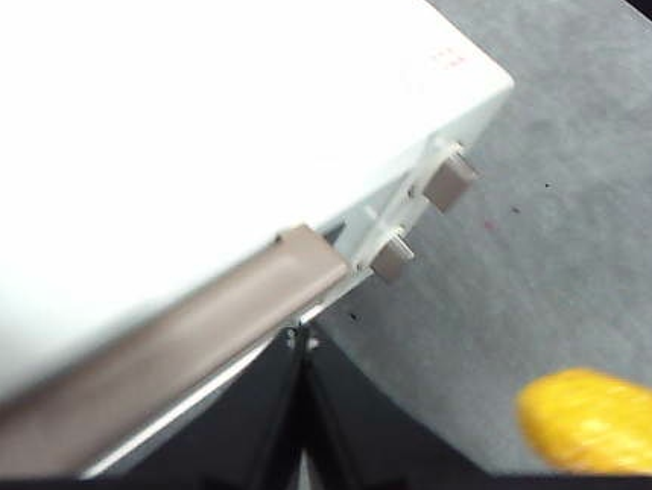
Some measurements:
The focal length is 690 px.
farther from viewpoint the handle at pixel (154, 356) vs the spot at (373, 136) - the spot at (373, 136)
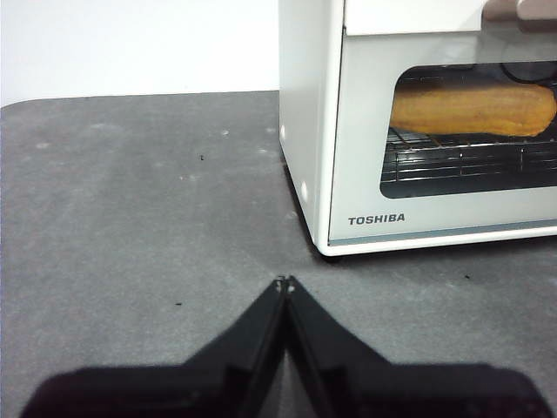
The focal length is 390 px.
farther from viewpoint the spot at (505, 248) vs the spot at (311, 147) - the spot at (505, 248)
